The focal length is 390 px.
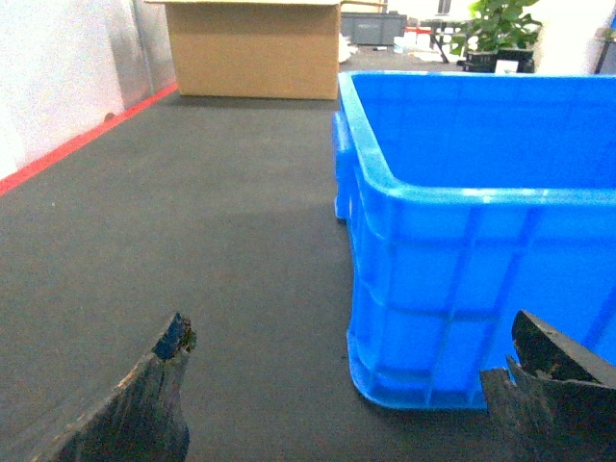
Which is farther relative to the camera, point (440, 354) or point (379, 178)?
point (440, 354)

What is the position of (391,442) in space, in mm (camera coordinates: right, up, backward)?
(48, -133, -255)

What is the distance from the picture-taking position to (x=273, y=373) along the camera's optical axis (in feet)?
0.98

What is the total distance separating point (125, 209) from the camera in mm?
523

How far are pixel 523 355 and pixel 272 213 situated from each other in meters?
0.43

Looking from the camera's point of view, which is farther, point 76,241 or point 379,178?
point 76,241

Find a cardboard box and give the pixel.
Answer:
[255, 48]

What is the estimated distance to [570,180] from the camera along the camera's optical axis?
20.15 inches

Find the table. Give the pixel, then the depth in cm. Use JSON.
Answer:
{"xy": [58, 154], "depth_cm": 72.1}

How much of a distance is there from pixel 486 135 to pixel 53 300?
1.663 ft

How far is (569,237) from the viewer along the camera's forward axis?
192mm

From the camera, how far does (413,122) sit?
0.47 metres

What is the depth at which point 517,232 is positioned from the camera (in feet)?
0.62

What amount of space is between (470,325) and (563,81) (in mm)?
366

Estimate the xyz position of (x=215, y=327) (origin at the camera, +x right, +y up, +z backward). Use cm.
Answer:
(-8.9, -7.6, -33.7)

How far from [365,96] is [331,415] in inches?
13.57

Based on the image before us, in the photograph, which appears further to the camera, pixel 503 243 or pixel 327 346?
pixel 327 346

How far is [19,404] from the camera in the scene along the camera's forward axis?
275 mm

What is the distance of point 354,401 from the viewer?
28.0cm
